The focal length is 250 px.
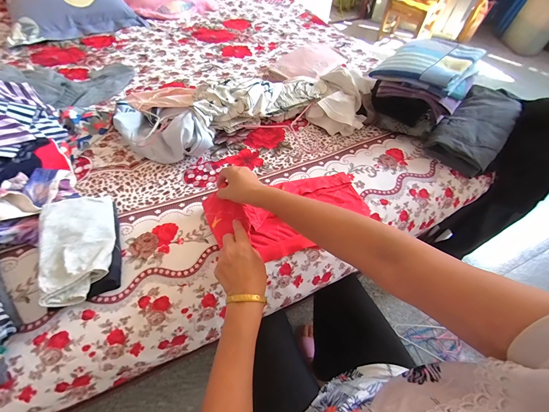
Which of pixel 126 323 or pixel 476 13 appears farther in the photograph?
pixel 476 13

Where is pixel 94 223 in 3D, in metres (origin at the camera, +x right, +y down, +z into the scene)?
(-0.329, 0.032, 0.458)

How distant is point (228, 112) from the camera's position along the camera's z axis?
2.007 feet

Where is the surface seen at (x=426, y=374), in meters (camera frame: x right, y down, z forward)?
(0.164, 0.182, 0.271)

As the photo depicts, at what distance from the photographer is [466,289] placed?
234 millimetres

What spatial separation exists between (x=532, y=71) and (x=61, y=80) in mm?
2638

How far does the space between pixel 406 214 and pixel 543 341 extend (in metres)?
0.38

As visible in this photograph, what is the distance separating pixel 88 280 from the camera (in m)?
0.40

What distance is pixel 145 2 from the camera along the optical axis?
105.3cm

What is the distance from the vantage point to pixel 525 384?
0.18 metres

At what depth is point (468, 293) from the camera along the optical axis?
0.23m

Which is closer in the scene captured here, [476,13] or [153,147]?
[153,147]

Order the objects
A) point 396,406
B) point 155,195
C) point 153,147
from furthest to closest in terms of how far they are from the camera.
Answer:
point 153,147 → point 155,195 → point 396,406

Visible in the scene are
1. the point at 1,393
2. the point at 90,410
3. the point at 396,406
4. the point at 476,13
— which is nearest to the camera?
the point at 396,406

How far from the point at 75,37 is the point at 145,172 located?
766 millimetres

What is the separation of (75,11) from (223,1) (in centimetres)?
62.5

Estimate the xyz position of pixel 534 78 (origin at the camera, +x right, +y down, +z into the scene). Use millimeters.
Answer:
(1803, -880, 1738)

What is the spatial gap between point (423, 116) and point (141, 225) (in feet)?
2.31

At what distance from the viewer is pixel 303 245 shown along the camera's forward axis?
0.47 metres

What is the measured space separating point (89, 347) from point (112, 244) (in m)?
0.16

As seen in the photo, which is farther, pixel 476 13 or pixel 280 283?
pixel 476 13

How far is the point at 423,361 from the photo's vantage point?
79.7 cm

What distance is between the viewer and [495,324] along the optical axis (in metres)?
0.21
